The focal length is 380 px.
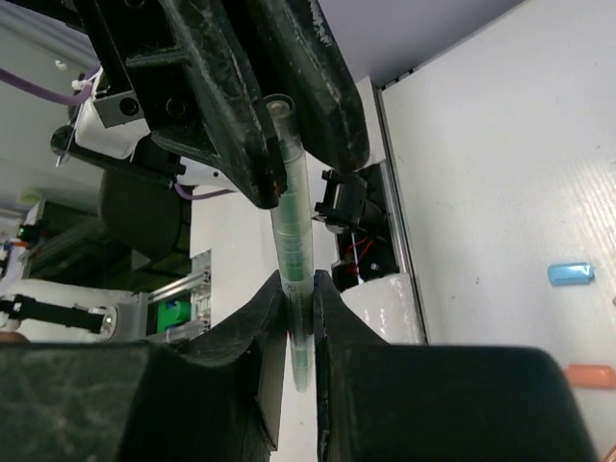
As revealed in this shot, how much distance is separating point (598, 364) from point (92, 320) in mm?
1003

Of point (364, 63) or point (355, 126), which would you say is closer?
point (355, 126)

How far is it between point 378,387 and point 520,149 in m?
0.574

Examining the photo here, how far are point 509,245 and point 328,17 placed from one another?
0.452 metres

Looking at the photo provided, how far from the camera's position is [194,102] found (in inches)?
4.60

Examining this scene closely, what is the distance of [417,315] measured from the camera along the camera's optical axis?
551 mm

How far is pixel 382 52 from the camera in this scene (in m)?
0.686

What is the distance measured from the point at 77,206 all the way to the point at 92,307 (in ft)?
7.006

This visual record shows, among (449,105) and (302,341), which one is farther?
(449,105)

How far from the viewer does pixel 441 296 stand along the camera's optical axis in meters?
0.539

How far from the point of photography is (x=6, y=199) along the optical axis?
8.206ft

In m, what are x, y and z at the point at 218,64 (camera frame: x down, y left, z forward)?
(-0.031, 0.019, 0.071)

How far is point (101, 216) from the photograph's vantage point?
5.111ft

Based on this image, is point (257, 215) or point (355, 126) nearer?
point (355, 126)

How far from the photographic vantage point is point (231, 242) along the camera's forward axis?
2.941ft

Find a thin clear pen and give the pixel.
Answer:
[289,192]

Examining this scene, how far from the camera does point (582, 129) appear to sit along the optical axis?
47.4cm

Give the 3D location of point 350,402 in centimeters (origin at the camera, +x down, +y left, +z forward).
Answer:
(1.5, -0.3, 3.3)
